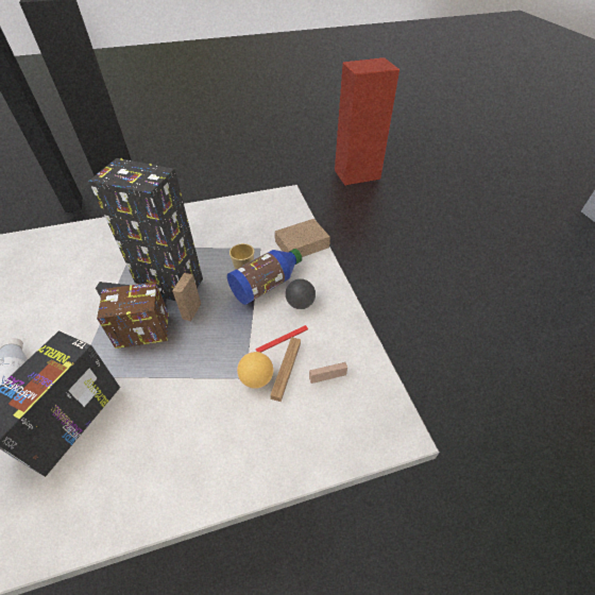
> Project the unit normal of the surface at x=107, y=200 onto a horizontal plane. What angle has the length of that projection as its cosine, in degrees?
About 0 degrees
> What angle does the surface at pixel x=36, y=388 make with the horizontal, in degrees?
About 0 degrees
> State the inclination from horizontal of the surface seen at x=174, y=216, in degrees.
About 90 degrees
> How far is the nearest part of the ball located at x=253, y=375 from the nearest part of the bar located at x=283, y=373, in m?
About 0.008 metres
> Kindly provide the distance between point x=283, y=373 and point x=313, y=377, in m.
About 0.051 metres
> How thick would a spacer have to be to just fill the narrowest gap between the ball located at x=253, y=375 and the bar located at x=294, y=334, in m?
About 0.028 metres
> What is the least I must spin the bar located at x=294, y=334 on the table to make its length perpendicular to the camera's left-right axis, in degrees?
About 60 degrees
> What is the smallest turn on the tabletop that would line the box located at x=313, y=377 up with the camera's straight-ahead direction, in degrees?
About 75 degrees
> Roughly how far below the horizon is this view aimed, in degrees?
About 48 degrees
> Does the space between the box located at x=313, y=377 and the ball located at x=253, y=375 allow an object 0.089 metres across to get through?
No
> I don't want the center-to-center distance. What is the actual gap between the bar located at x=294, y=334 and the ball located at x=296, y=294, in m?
About 0.031 metres
